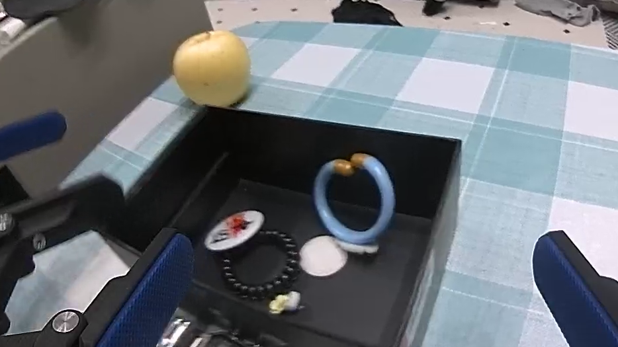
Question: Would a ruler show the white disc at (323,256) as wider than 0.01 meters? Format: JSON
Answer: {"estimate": true}

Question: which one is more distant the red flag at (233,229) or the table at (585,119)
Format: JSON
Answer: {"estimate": "table"}

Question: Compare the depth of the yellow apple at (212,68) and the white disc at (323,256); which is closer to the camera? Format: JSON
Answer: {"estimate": "white disc"}

